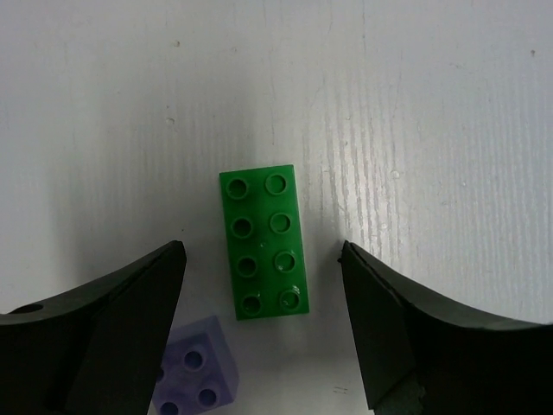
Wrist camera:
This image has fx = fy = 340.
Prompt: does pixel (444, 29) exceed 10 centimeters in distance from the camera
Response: yes

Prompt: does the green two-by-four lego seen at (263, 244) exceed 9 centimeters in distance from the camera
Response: yes

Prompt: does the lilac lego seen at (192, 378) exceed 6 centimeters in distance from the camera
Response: yes

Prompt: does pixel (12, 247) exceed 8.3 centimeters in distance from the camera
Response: yes

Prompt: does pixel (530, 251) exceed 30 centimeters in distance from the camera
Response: no

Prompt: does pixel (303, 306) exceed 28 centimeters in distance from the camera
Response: no

